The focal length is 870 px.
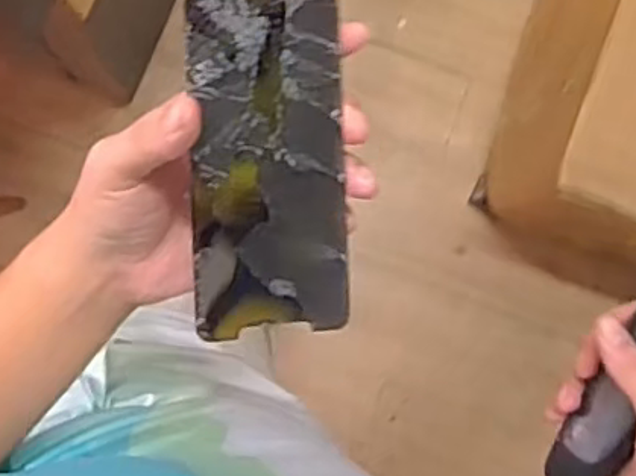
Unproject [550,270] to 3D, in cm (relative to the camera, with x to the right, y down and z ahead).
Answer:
(39.2, 5.2, 151.7)

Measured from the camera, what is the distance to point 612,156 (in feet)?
3.752

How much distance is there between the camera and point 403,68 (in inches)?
61.78

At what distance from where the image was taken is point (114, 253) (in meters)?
0.410

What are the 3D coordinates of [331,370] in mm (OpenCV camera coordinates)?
(21, 229, 1552)

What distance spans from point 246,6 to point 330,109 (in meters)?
0.058

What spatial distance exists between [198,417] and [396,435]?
1.134m

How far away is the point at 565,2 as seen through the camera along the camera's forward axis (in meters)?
1.356

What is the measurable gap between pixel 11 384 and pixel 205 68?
19.4 cm

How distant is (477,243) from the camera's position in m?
1.603

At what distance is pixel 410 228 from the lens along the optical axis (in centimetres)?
158.6

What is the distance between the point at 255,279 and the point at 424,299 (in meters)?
1.247

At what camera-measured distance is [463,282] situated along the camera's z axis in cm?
161.2

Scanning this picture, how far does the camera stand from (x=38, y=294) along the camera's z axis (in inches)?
16.50

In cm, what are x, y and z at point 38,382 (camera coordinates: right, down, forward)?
(-14.3, 7.3, 44.3)

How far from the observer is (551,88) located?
1279 millimetres
